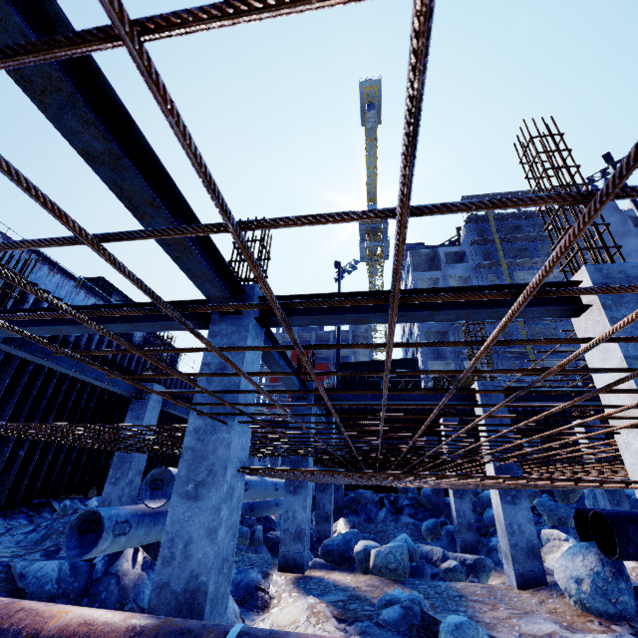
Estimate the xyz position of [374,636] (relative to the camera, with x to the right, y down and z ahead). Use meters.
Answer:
(0.73, 4.19, 4.21)

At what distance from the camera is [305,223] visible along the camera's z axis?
901 mm

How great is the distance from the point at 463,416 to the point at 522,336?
40.7 meters

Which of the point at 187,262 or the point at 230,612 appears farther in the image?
the point at 230,612

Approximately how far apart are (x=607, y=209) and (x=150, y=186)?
59.2 metres

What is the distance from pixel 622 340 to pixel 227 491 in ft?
12.2

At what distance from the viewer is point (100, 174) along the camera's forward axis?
254 centimetres

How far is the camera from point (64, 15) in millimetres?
1952

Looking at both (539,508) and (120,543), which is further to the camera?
(539,508)

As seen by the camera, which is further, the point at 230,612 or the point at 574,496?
the point at 574,496

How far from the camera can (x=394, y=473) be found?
3.66 meters

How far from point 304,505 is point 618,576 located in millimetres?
5767

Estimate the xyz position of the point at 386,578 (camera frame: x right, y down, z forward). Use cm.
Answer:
(145, 558, 686)

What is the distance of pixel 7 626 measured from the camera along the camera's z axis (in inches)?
91.2

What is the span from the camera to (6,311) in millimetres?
5559

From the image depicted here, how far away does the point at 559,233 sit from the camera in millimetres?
4957

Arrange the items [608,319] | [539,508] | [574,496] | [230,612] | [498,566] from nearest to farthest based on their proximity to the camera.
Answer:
[608,319] → [230,612] → [498,566] → [539,508] → [574,496]

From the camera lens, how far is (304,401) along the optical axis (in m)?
8.91

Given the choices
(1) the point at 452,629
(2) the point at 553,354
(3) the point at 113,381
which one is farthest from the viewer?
(2) the point at 553,354

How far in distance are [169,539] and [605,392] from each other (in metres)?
4.17

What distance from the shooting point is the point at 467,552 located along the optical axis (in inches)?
422

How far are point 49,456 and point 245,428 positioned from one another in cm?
1162

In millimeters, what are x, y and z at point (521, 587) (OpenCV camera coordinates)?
(4101, 5431, 6449)
